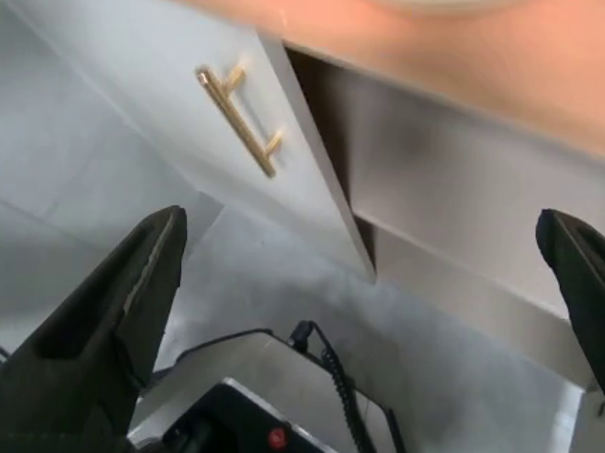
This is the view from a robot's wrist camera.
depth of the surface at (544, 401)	74.9 centimetres
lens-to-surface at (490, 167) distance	55.8 centimetres
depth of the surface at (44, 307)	79.4 centimetres
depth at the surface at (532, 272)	49.7 centimetres
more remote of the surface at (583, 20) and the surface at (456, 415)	the surface at (456, 415)
